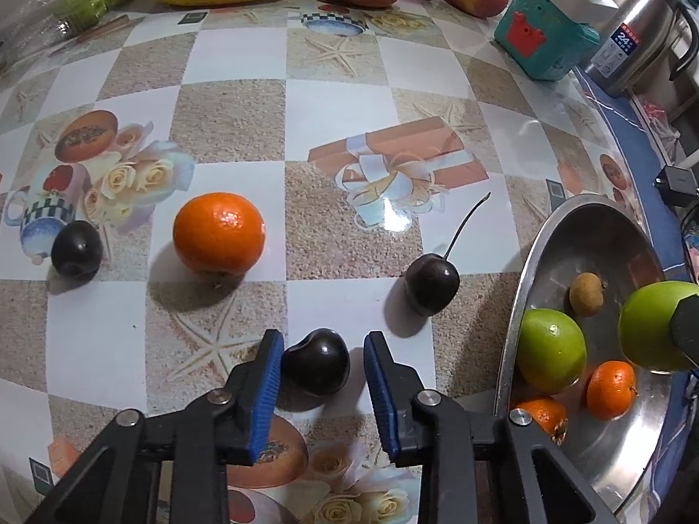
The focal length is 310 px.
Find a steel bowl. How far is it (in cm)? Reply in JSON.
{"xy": [580, 244], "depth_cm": 15.4}
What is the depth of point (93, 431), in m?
0.104
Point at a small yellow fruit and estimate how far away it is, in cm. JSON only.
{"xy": [585, 294], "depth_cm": 13.3}
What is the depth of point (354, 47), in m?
0.184
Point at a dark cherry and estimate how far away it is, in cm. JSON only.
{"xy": [316, 365], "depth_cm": 11.0}
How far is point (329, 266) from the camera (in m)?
0.141
